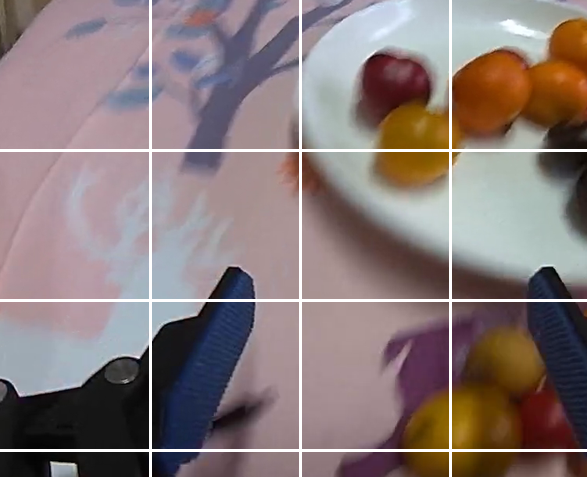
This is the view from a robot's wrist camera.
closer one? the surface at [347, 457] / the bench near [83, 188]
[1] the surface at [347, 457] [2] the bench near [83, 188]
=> [1] the surface at [347, 457]
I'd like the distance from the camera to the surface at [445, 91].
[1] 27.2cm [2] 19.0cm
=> [1] 27.2cm
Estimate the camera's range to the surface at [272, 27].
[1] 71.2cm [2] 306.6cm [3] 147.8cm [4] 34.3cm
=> [4] 34.3cm
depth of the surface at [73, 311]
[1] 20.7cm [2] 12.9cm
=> [1] 20.7cm
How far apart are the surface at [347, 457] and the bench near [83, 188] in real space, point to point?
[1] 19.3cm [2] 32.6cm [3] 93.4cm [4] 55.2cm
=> [1] 19.3cm
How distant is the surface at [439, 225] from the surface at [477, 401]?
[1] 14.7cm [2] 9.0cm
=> [2] 9.0cm
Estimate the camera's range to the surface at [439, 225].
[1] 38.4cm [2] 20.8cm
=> [2] 20.8cm
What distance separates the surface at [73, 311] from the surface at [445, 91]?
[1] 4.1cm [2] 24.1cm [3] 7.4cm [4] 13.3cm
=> [2] 24.1cm
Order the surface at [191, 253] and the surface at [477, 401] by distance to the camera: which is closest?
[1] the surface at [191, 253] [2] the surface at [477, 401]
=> [2] the surface at [477, 401]
